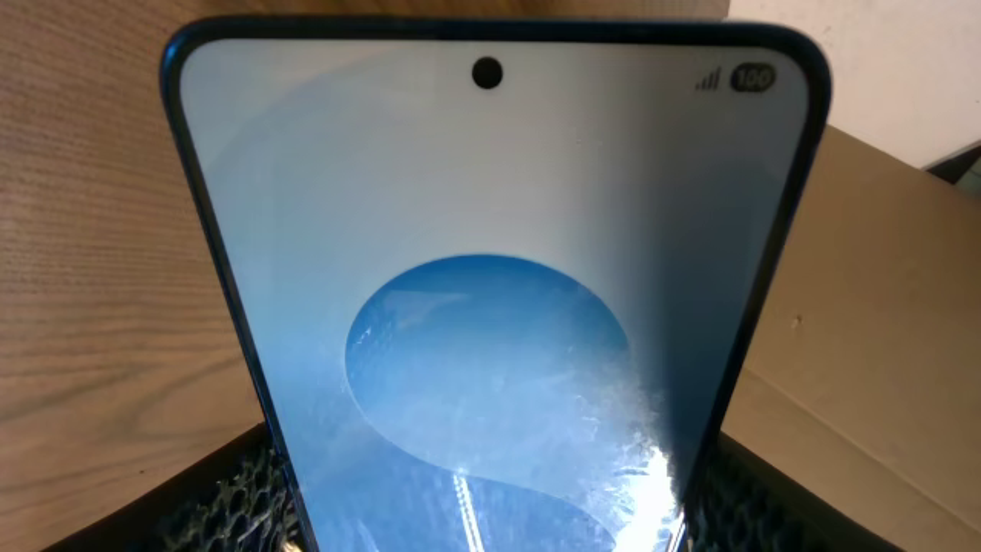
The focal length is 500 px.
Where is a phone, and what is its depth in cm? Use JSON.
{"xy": [498, 192], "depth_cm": 6.5}
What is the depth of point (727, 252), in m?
0.066
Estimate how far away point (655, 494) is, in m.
0.086
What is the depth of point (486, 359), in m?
0.077
